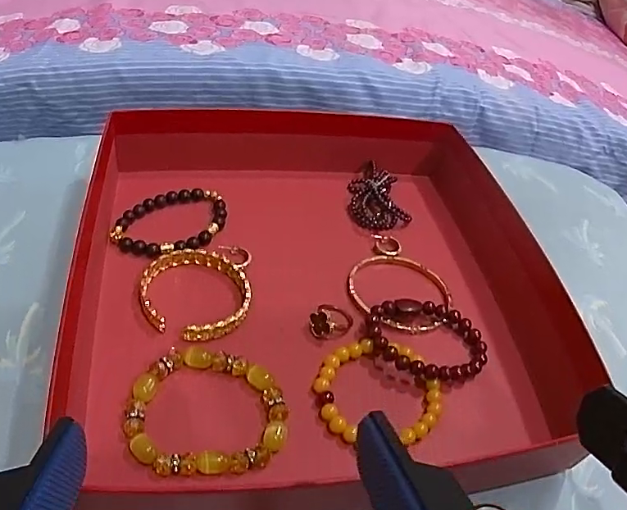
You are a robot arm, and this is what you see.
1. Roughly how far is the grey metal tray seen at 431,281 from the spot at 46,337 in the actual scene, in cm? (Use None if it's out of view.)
None
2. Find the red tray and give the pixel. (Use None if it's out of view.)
529,248
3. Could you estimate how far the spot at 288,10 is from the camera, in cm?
52.4 cm
